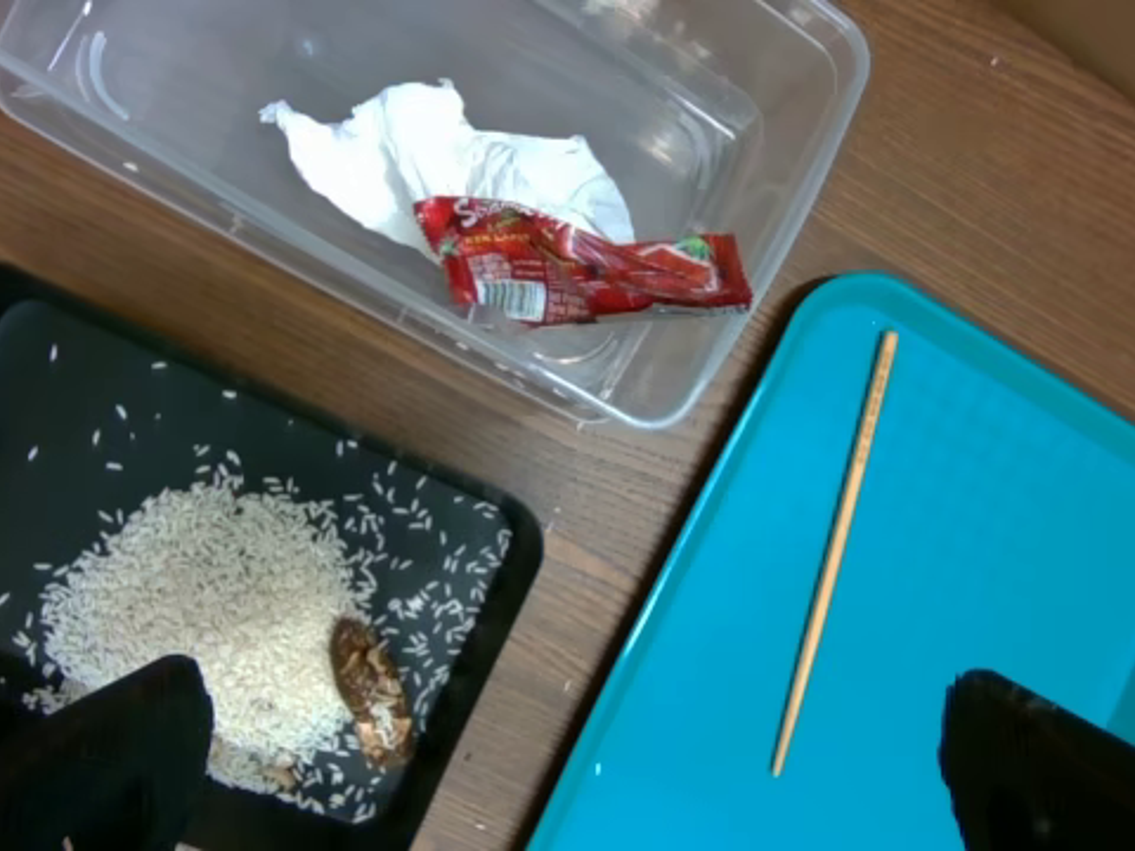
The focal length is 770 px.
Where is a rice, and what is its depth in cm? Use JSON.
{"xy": [216, 582], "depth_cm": 34.7}
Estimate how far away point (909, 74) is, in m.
0.42
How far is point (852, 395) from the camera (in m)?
0.41
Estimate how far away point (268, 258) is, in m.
0.35
